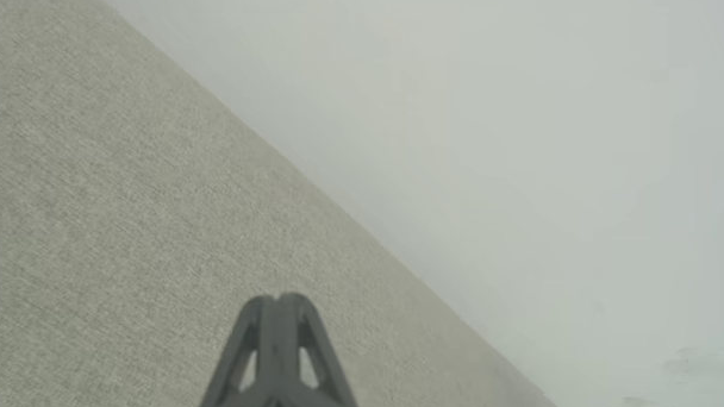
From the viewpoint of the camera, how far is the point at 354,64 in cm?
62.6

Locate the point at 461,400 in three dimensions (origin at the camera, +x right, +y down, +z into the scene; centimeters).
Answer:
(7.2, 14.3, 42.1)

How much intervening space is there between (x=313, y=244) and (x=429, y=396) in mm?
129

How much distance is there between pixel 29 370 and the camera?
0.18 meters

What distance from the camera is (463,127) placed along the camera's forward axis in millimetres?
664

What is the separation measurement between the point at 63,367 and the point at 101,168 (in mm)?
114

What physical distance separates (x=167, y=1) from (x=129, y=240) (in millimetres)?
405

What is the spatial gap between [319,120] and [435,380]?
0.34 metres

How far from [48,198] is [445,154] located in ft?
1.64

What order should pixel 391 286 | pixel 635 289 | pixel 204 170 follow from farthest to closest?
pixel 635 289 → pixel 391 286 → pixel 204 170

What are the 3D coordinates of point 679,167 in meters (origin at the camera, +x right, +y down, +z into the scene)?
(0.354, -0.039, 0.698)

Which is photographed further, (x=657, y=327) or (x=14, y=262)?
(x=657, y=327)

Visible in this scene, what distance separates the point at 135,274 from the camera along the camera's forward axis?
248 mm

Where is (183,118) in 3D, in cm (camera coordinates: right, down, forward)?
(-11.5, -5.5, 37.8)

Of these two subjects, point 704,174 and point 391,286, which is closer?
point 391,286

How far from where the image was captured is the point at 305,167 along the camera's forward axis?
0.68m

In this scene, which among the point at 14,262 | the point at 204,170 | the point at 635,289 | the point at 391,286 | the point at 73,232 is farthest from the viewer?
the point at 635,289

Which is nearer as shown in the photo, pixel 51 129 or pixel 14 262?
pixel 14 262

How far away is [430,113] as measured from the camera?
654mm

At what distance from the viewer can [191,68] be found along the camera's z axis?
62.1cm

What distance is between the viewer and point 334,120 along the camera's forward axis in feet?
2.15

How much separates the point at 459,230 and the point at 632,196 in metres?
0.20

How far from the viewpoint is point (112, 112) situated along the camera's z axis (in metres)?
0.32
